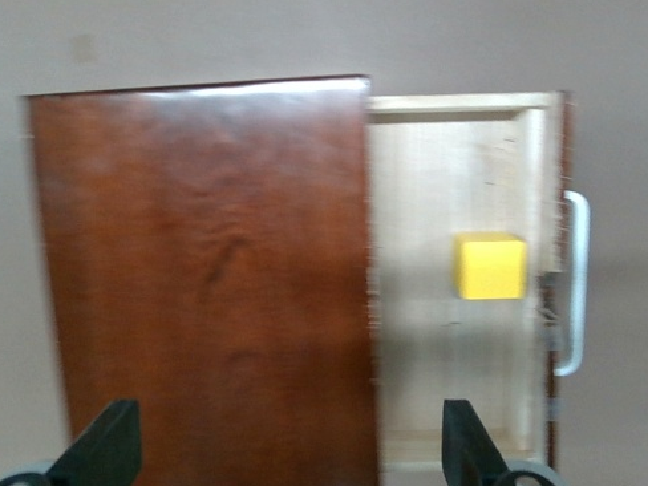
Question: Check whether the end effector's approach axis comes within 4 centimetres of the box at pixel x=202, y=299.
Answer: no

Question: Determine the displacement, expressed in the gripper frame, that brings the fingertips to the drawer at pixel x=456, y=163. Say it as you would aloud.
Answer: right by thirteen centimetres, then up by nine centimetres, then forward by thirty centimetres

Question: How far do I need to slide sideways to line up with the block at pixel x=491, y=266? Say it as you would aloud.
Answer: right by fifteen centimetres

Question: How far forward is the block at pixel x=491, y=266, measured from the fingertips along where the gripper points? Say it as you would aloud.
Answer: twenty-six centimetres

